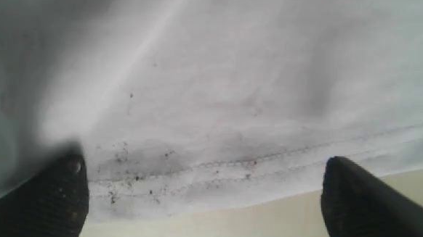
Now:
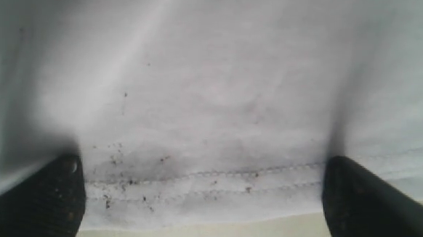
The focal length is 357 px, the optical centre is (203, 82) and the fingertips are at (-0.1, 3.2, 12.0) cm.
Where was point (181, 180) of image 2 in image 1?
[186, 172]
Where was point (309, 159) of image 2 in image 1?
[301, 145]
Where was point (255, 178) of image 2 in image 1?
[254, 166]
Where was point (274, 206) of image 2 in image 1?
[271, 189]
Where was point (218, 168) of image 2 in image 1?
[219, 159]
